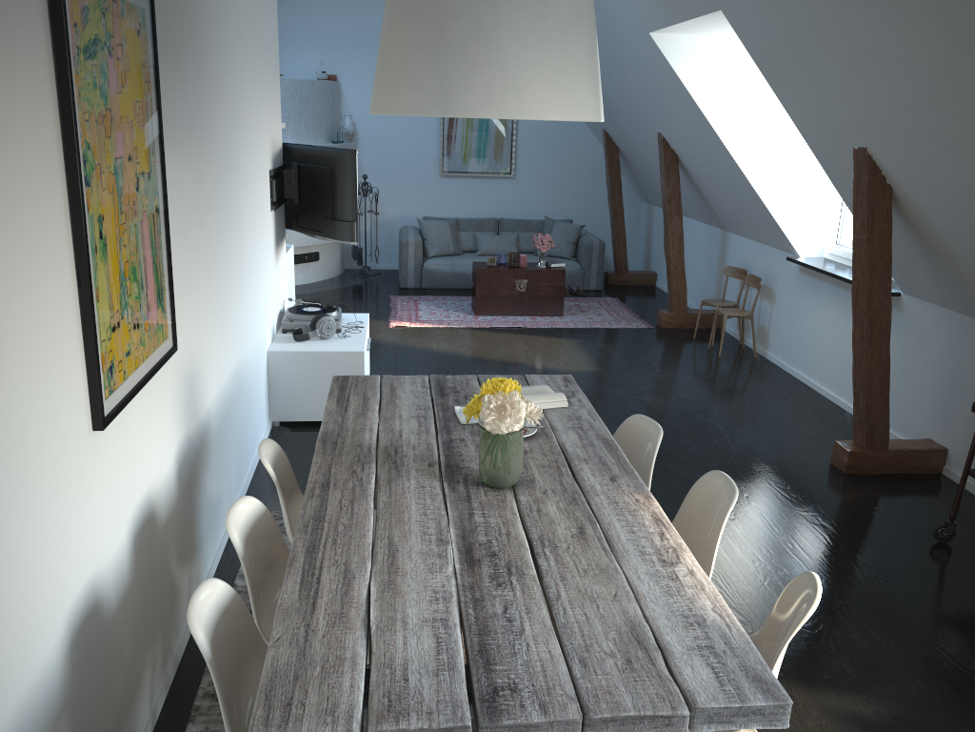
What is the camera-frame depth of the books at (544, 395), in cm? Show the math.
Edge pixels: (523, 397), (564, 394)
True size across the view ≈ 17.9 cm
Size in pixels = sqrt((564 - 523)^2 + (397 - 394)^2) = 41 px
Focal length ≈ 840 px
Depth = focal length * true size / size in pixels = 840 * 17.9 / 41 = 366.7 cm
